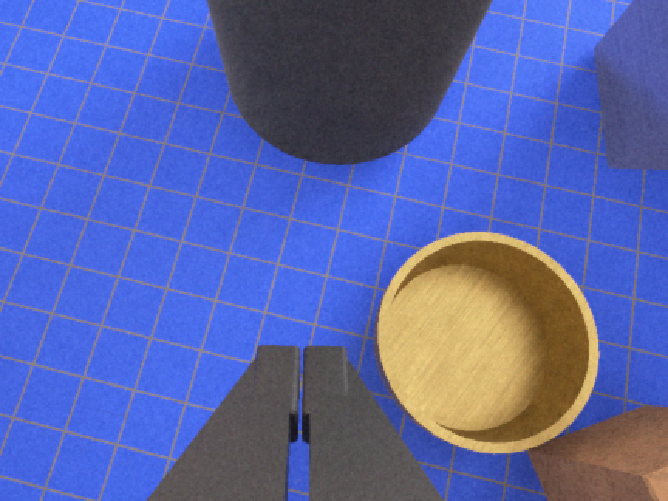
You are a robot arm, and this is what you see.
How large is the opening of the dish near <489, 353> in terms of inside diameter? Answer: 6.8 cm.
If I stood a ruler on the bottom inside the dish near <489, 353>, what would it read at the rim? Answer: 2.4 cm.
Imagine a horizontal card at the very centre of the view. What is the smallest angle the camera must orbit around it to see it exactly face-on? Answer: 17 degrees.
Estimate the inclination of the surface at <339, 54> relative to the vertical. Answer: 0 degrees.
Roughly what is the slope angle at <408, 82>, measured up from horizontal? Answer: 89 degrees.
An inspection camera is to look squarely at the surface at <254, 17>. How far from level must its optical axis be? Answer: 1 degree.
